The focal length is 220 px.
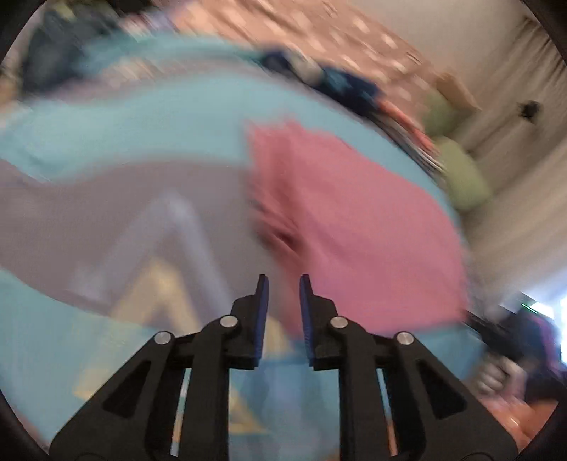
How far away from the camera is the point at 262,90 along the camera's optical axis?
0.351m

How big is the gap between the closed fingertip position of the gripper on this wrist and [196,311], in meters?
0.073

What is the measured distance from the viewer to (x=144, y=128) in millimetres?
241

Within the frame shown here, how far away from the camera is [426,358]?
0.052 metres

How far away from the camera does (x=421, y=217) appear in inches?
13.74

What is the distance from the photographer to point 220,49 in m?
0.485

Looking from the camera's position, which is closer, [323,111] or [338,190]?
[338,190]

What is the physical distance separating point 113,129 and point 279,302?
1.178 ft

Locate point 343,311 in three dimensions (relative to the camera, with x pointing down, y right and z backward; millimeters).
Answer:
(81, 56, -187)

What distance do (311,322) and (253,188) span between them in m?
0.167

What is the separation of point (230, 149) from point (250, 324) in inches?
8.40

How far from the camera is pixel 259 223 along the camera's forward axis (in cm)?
20.5

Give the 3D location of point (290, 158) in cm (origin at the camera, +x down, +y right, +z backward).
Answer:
(-8.2, 0.9, -25.9)

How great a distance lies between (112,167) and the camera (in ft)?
0.647

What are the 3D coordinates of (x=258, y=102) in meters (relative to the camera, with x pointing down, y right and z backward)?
(-0.204, -0.041, -0.320)

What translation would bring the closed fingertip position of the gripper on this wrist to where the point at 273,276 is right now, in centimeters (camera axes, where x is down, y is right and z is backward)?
(1.0, -0.9, -5.4)

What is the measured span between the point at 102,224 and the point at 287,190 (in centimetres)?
19.4

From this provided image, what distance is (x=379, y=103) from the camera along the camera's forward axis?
449 millimetres

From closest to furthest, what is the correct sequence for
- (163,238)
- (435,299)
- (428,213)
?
(163,238)
(435,299)
(428,213)

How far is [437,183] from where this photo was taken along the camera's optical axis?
0.568 m

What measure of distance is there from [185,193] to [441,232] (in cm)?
45.1

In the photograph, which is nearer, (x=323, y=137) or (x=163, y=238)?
(x=163, y=238)

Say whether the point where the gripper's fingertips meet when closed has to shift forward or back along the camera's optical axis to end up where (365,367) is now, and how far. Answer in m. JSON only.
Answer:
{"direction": "back", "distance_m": 0.077}

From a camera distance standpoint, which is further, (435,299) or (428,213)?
(428,213)

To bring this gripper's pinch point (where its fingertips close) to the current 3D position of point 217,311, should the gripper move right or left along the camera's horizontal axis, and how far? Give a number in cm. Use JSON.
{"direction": "left", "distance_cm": 5.0}

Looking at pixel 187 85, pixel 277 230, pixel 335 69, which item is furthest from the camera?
pixel 335 69

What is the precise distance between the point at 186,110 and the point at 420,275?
1.359ft
